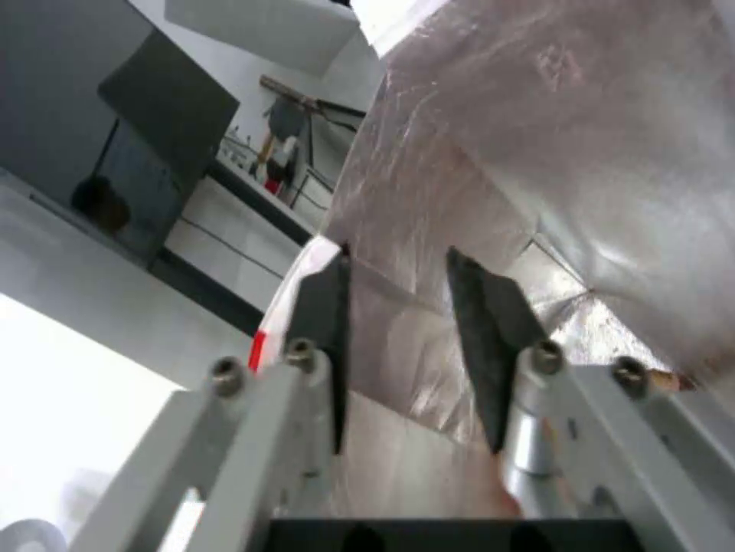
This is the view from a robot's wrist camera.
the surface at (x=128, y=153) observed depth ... 802mm
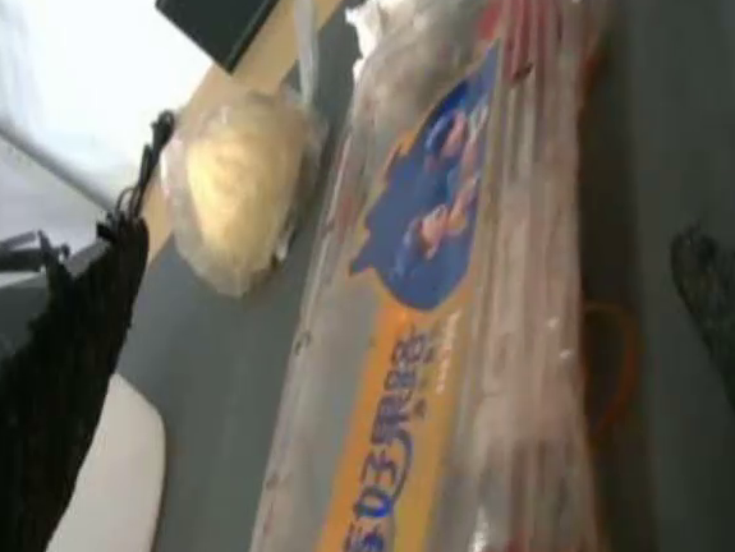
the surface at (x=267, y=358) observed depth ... 322mm
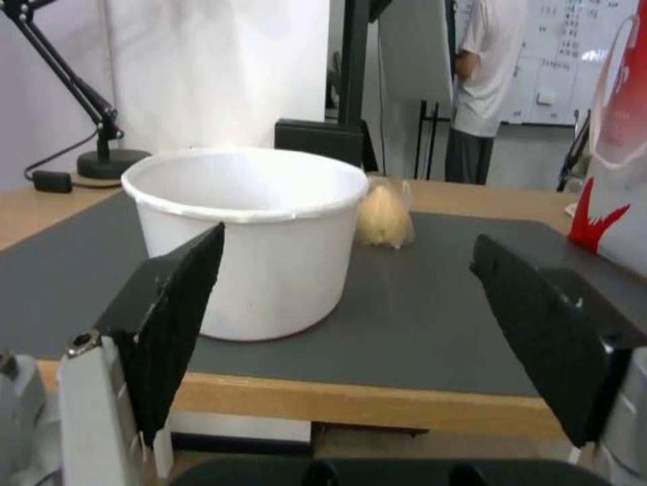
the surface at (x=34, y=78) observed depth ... 788mm
